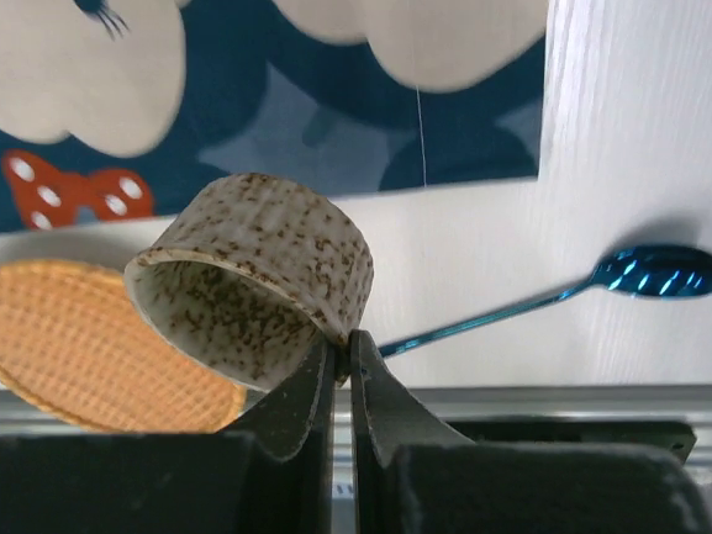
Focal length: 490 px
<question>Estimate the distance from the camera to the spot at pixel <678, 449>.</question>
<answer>About 326 mm</answer>
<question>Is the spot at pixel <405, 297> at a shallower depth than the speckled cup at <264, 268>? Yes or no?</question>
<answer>No</answer>
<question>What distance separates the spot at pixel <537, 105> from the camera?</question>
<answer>About 194 mm</answer>
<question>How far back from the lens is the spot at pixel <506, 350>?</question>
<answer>About 293 mm</answer>
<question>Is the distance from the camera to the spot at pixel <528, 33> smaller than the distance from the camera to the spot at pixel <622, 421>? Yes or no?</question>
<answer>Yes</answer>
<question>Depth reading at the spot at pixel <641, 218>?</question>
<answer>About 224 mm</answer>
